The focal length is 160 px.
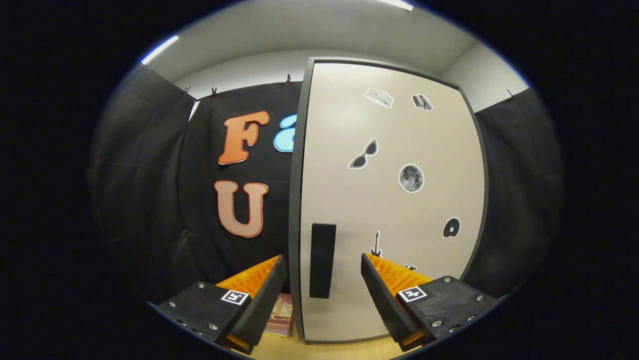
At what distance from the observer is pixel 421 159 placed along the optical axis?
0.23m

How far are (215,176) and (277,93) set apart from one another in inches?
28.12

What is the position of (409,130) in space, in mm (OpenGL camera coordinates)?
(160, 108, -240)

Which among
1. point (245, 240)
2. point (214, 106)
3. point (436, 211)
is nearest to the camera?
point (436, 211)

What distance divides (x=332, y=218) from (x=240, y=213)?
0.64m

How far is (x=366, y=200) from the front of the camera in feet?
0.78

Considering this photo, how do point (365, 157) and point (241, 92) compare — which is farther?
point (241, 92)

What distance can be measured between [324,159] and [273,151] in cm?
59.1

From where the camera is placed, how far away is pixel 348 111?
0.825ft

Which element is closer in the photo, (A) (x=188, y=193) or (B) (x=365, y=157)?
(B) (x=365, y=157)

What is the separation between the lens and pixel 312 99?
0.849 feet

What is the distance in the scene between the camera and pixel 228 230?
700 millimetres

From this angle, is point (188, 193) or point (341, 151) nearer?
point (341, 151)

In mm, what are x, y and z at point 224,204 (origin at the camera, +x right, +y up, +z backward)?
(-505, -124, -724)

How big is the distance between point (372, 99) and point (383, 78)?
87 millimetres

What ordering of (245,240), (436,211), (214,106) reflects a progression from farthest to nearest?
1. (214,106)
2. (245,240)
3. (436,211)

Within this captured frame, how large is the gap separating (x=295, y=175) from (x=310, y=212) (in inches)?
2.61

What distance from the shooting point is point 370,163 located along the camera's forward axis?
24.1 centimetres

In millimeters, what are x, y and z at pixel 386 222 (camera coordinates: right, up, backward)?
(104, -70, -232)

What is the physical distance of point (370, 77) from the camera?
25.5cm

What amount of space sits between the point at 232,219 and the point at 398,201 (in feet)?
2.50

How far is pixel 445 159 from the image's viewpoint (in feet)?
0.75

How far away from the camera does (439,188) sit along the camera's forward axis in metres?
0.23
